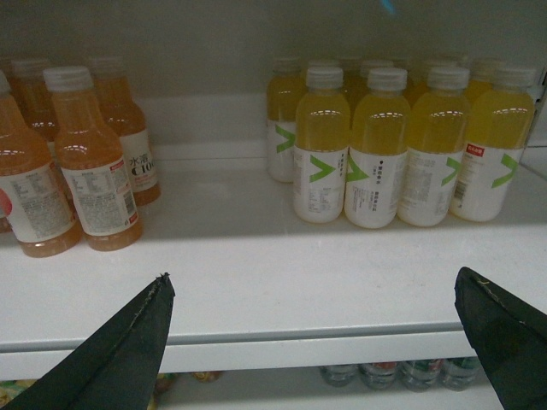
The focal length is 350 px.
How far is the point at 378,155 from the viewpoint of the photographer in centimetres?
36.9

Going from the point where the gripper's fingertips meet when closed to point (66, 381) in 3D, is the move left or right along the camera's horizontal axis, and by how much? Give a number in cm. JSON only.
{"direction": "left", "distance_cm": 4.8}

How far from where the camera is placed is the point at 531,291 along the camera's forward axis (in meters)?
0.344

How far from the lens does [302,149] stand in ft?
1.267

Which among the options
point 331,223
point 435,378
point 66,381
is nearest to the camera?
point 66,381

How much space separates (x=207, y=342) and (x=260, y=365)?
49mm

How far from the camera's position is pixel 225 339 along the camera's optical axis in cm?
29.3

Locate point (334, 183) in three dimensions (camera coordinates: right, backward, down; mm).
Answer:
(61, -396, -34)

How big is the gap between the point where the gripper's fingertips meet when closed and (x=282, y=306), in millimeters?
227

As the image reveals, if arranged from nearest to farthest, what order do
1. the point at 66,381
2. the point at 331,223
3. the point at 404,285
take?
1. the point at 66,381
2. the point at 404,285
3. the point at 331,223

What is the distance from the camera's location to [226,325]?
0.302m

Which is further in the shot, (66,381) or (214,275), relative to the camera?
(214,275)

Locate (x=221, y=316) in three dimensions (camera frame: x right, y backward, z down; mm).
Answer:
(-54, -313, 94)

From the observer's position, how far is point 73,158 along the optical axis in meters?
0.339

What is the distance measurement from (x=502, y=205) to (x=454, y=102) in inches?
7.94

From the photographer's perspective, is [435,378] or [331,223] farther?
[435,378]

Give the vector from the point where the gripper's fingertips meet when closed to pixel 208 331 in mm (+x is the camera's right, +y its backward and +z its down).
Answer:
(-72, -200, 81)

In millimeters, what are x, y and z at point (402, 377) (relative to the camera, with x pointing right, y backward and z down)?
(196, -560, 269)

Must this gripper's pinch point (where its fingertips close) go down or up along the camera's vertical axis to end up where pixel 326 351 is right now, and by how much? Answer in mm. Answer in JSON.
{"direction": "down", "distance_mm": 94}

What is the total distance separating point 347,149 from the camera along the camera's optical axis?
38.4 centimetres

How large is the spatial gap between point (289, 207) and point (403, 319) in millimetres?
224

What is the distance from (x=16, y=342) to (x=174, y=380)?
12.95 inches

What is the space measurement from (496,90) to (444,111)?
0.084 metres

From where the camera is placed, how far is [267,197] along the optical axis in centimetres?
49.8

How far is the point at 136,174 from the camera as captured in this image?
1.475ft

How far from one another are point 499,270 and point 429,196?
0.356ft

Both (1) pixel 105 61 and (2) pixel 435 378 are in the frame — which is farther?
(2) pixel 435 378
